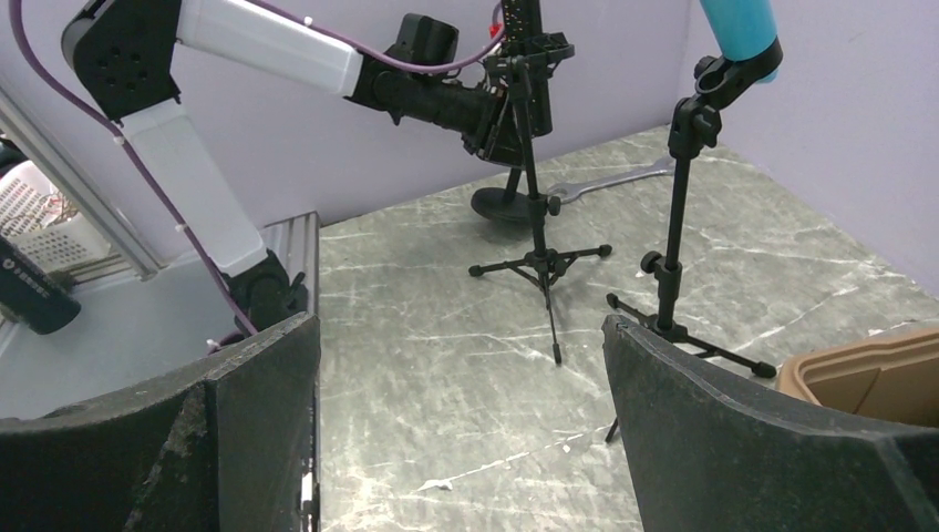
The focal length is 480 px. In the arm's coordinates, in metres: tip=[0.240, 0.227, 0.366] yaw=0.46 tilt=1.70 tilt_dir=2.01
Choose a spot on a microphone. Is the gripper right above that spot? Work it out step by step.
Microphone: at (744, 41)
Going straight down, the gripper lands: below the image
Error right in the image ≈ 0.169 m
Error up in the image ≈ 0.211 m
Image right, in the arm's axes = (cos(yaw), sin(yaw)) = (cos(0.46), sin(0.46)) = (0.896, 0.444)
Image up, in the arm's axes = (-sin(yaw), cos(yaw)) = (-0.444, 0.896)
Move = error right * image right + error up * image up = 0.169 * (0.896, 0.444) + 0.211 * (-0.444, 0.896) = (0.058, 0.264) m
Target = tip + move = (0.240, 0.227) + (0.058, 0.264) = (0.298, 0.491) m
Length of the move = sqrt(0.058^2 + 0.264^2) = 0.270 m
Lined up (within 0.02 m)? 0.270 >= 0.02, so no
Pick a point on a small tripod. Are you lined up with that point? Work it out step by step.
Small tripod: at (546, 261)
Going straight down, the gripper lands: below the image
Error right in the image ≈ 0.041 m
Error up in the image ≈ 0.338 m
Image right, in the arm's axes = (cos(yaw), sin(yaw)) = (cos(0.46), sin(0.46)) = (0.896, 0.444)
Image up, in the arm's axes = (-sin(yaw), cos(yaw)) = (-0.444, 0.896)
Move = error right * image right + error up * image up = 0.041 * (0.896, 0.444) + 0.338 * (-0.444, 0.896) = (-0.113, 0.321) m
Target = tip + move = (0.240, 0.227) + (-0.113, 0.321) = (0.127, 0.548) m
Length of the move = sqrt((-0.113)^2 + 0.321^2) = 0.340 m
Lined up (within 0.02 m)? 0.340 >= 0.02, so no
